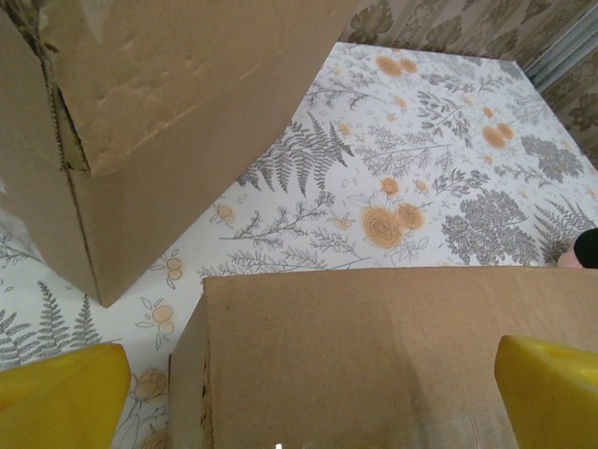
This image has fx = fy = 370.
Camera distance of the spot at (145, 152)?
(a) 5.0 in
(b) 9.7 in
a
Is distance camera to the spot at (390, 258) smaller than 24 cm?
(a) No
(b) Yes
a
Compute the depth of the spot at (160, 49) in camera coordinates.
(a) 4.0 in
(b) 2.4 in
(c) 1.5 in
a
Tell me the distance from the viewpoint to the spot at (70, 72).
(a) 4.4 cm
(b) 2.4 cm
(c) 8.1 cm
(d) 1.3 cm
c
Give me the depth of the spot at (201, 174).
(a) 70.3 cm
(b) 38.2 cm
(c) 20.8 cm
c
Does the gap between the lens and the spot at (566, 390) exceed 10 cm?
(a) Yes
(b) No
b
